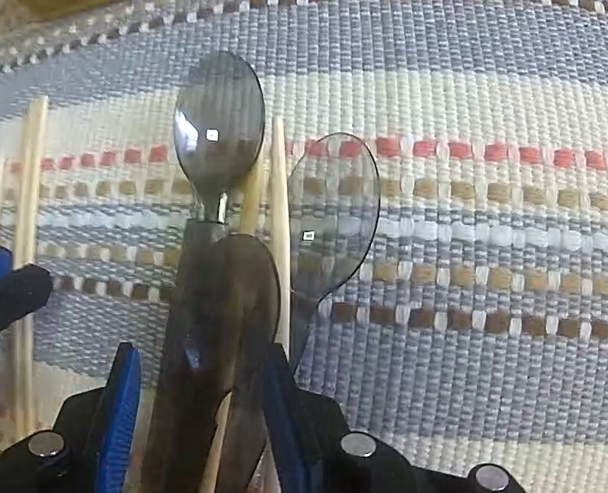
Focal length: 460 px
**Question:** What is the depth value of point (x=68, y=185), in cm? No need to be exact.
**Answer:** 18

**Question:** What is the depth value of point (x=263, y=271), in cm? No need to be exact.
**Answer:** 15

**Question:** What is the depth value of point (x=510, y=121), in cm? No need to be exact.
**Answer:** 14

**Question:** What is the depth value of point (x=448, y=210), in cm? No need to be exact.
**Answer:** 15

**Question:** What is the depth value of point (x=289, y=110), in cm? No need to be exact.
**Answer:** 16

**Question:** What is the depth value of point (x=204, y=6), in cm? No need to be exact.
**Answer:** 18

